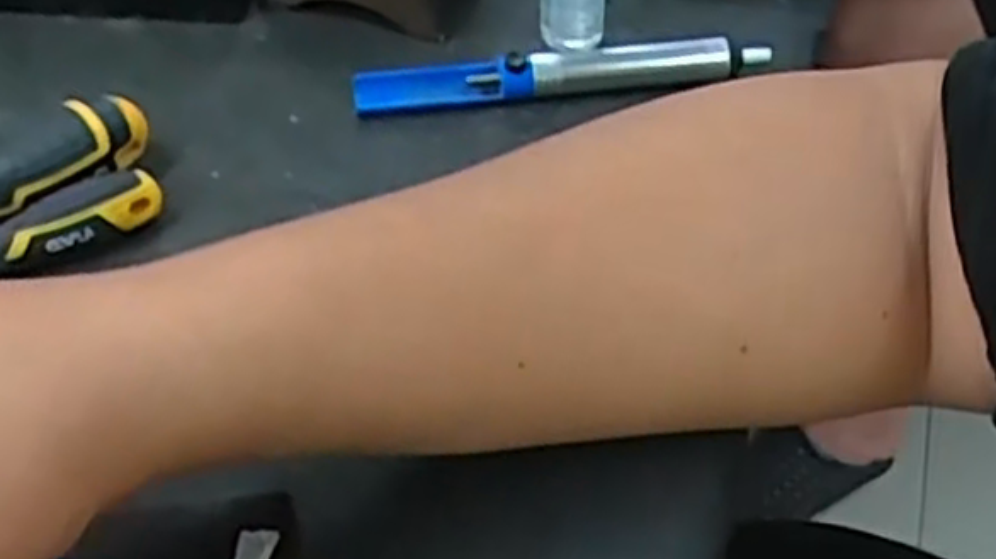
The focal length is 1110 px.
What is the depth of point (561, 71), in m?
0.473
